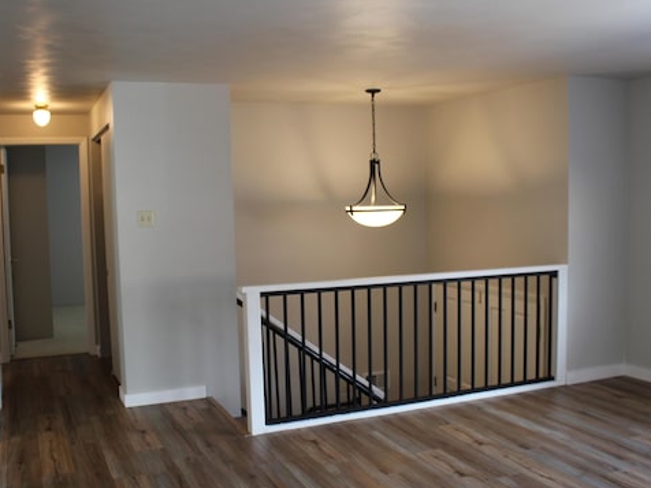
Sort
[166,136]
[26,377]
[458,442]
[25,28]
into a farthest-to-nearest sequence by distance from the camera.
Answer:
[26,377], [166,136], [458,442], [25,28]

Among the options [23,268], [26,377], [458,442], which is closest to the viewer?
[458,442]

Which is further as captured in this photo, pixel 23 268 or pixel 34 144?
pixel 23 268

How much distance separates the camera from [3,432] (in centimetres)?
424

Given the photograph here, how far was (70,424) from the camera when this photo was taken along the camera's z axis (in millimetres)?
4396

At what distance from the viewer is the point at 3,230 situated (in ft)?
20.4

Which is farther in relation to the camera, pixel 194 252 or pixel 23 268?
pixel 23 268

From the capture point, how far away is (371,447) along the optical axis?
3890mm

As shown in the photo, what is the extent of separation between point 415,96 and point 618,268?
2.17m

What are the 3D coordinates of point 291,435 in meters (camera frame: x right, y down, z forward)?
(-0.20, 1.16, 4.11)

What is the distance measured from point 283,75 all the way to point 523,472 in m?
2.89

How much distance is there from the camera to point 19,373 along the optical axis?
586 cm

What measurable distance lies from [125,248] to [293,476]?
2067 mm

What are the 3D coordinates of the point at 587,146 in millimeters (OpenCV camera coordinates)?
(1942, -719, 5161)

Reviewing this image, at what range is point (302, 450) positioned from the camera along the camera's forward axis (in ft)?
12.7

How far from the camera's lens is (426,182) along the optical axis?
22.5ft

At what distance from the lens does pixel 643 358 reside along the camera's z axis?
5.31 meters

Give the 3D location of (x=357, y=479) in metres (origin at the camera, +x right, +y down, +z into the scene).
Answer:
(0.16, 1.20, 3.45)

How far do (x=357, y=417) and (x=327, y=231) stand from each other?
2424mm

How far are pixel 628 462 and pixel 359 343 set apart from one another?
126 inches

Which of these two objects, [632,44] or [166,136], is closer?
[632,44]

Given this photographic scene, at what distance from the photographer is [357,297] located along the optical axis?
654 cm

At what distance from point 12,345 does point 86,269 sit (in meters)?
1.09
